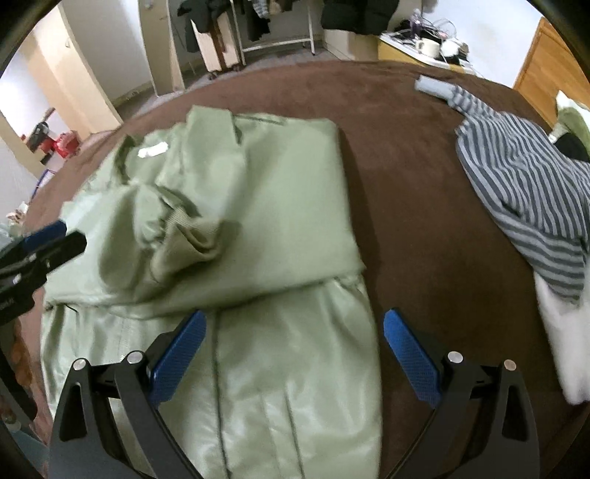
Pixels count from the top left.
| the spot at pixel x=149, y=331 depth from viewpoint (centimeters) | 20.6 |
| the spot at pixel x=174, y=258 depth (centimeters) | 19.8 |
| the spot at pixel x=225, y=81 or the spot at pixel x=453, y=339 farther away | spot at pixel x=225, y=81 |
